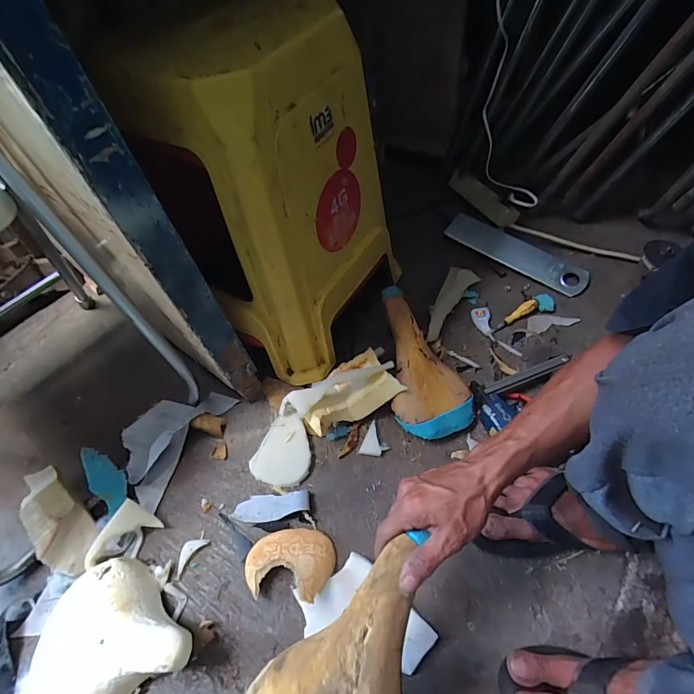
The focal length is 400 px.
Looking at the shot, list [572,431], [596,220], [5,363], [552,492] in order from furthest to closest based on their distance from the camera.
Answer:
[596,220] → [5,363] → [552,492] → [572,431]

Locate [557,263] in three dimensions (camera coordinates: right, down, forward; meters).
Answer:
(0.446, -0.176, 0.846)

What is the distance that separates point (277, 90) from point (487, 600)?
0.677 meters

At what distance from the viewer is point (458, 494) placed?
0.380 meters

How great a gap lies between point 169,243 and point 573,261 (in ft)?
2.662

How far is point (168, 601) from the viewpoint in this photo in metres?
0.543

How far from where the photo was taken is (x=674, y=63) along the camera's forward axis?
67.3 centimetres

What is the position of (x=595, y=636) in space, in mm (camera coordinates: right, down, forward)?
(312, 364, 495)

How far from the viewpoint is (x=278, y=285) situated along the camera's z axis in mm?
574

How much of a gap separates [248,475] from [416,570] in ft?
1.199

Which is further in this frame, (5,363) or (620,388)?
(5,363)

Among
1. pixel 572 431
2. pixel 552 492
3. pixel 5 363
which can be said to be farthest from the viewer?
pixel 5 363

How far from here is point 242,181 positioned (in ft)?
1.484

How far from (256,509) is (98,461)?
0.274 m

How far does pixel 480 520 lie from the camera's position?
37.5cm

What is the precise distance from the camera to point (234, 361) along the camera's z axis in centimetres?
64.1

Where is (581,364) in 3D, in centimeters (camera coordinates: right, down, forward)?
(24.4, 1.8, 41.4)

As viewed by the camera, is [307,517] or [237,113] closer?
[237,113]

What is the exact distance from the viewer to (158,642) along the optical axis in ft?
1.511

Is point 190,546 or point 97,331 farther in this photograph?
point 97,331

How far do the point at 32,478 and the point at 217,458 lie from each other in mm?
273

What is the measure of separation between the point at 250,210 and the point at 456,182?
0.694 m

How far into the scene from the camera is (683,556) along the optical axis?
359 mm
